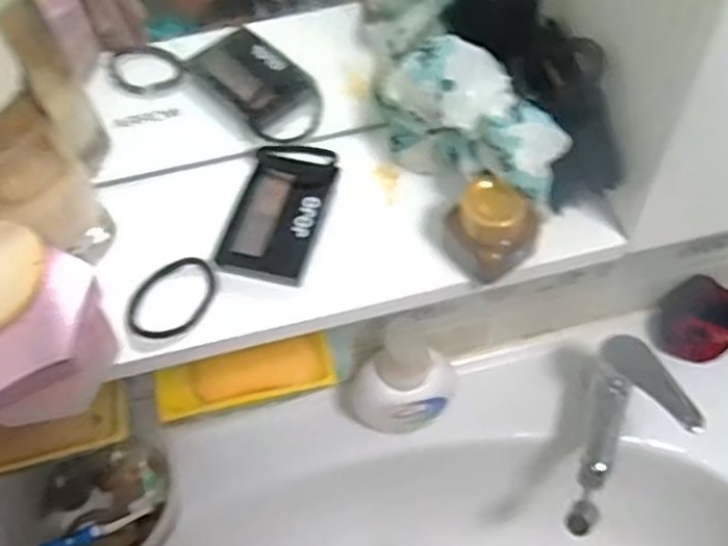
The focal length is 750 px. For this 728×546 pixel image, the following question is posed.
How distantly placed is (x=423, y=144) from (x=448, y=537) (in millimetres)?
525

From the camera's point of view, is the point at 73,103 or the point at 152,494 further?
the point at 152,494

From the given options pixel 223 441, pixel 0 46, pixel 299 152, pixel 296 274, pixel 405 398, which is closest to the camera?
pixel 0 46

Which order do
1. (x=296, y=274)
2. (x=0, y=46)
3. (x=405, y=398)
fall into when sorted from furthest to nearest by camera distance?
(x=405, y=398)
(x=296, y=274)
(x=0, y=46)

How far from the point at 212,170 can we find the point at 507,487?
1.712ft

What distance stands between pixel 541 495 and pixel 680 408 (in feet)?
0.809

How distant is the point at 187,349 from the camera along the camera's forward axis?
1.215 feet

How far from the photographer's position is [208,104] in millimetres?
445

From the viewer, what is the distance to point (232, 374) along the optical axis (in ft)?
1.822

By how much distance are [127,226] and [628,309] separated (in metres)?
0.521

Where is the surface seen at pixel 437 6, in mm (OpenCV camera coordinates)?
(39, -141, 392)

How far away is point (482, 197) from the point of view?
0.348 metres

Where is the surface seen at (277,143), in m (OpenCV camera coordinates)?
(-0.049, -0.074, 0.426)

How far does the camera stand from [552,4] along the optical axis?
387mm

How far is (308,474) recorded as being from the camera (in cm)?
76.0

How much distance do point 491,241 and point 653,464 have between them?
492mm

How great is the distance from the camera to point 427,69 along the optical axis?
13.68 inches

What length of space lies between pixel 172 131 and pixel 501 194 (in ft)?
0.666

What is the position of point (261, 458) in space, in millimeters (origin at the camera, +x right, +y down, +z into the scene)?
(-101, 185, 745)

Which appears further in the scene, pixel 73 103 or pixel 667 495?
pixel 667 495

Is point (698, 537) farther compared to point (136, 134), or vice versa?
point (698, 537)

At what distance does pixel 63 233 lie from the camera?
37.2 cm

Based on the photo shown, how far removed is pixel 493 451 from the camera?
791 mm
